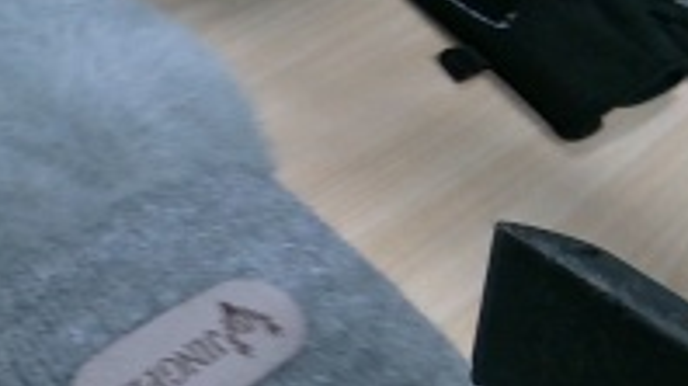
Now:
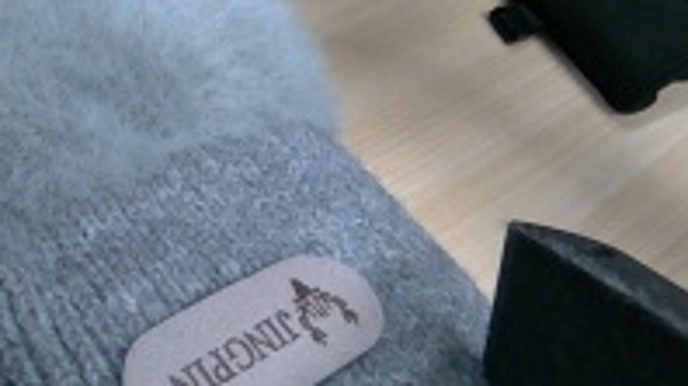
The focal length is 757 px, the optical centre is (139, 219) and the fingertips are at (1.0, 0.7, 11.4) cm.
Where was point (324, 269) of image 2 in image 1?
[252, 290]
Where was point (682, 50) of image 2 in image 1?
[623, 78]
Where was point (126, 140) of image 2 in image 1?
[72, 195]
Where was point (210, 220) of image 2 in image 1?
[150, 258]
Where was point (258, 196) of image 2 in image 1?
[195, 232]
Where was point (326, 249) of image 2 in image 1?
[257, 273]
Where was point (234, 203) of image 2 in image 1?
[172, 240]
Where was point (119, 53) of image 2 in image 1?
[63, 120]
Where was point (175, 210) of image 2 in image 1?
[119, 251]
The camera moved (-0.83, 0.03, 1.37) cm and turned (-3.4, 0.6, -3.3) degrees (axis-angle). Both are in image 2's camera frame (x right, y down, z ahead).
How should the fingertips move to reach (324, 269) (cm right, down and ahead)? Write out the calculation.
In image 1: (252, 290)
Lens distortion: small
Without the rotation = (252, 290) rotated by (3.4, -0.6, 3.3) degrees = (241, 251)
Parallax in x = 241 − 324 = -83 px
Pixels from centre = 241 − 139 = 102 px
Depth = (focal length × move right − pixels from centre × move ahead) / parallax = (757 × (-0.83) − 102 × 1.37) / (-83) = (-628.31 − 139.74) / (-83) = -768.05 / (-83) = 9.3 cm
Right of the camera = (x − centre x) × depth / focal length = (324 − 139) × 9.3 / 757 = 2.3 cm
Down from the camera = (y − centre y) × depth / focal length = (269 − 219) × 9.3 / 757 = 0.6 cm
Offset = (right, down, depth) − fingertips = (2.3, 0.6, 9.3) − (1.0, 0.7, 11.4) = (1.3, -0.1, -2.1) cm
Between the fingers? yes
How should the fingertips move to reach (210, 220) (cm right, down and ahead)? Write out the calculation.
In image 1: (150, 258)
Lens distortion: small
Without the rotation = (150, 258) rotated by (3.4, -0.6, 3.3) degrees = (141, 213)
Parallax in x = 141 − 210 = -69 px
Pixels from centre = 141 − 139 = 2 px
Depth = (focal length × move right − pixels from centre × move ahead) / parallax = (757 × (-0.83) − 2 × 1.37) / (-69) = (-628.31 − 2.74) / (-69) = -631.05 / (-69) = 9.1 cm
Right of the camera = (x − centre x) × depth / focal length = (210 − 139) × 9.1 / 757 = 0.9 cm
Down from the camera = (y − centre y) × depth / focal length = (220 − 219) × 9.1 / 757 = 0.0 cm
Offset = (right, down, depth) − fingertips = (0.9, 0.0, 9.1) − (1.0, 0.7, 11.4) = (-0.1, -0.7, -2.3) cm
Between the fingers? maybe
